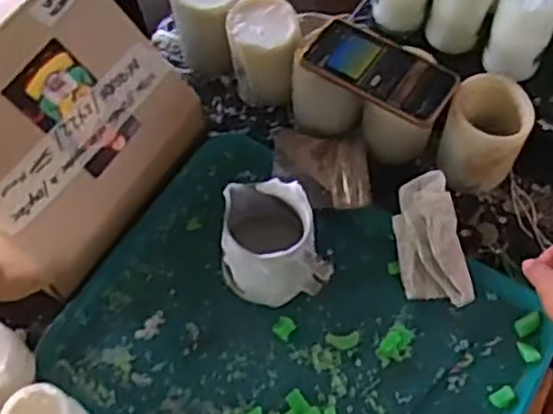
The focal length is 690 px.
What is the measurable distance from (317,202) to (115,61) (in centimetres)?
25.5

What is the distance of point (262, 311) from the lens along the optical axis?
71.7 centimetres

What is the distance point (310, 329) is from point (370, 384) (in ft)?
0.260

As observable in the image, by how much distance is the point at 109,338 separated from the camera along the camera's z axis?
0.723 m

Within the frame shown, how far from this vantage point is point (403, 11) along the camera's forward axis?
0.807 metres

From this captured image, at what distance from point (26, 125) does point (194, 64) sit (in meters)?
0.263

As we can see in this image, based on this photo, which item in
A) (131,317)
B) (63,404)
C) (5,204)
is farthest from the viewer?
(131,317)

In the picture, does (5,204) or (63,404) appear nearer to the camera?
(63,404)

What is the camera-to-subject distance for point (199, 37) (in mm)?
815

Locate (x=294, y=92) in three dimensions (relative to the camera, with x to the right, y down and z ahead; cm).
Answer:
(2.0, -13.0, 78.2)

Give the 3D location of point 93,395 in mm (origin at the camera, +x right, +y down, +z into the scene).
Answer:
(-181, 186, 694)

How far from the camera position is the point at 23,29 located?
0.657 metres

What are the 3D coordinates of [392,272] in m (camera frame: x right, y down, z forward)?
(0.123, 0.070, 0.734)

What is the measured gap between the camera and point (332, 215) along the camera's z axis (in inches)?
29.89

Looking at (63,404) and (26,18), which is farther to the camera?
(26,18)

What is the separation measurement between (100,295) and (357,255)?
0.909ft

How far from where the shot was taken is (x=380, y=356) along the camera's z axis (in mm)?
695

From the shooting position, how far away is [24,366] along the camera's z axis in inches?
25.88

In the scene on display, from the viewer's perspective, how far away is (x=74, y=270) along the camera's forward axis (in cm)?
71.3

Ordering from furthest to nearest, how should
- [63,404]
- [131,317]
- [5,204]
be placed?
[131,317]
[5,204]
[63,404]

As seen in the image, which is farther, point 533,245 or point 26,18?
point 533,245

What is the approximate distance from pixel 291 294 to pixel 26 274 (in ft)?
0.844

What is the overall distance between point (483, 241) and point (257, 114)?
12.14 inches
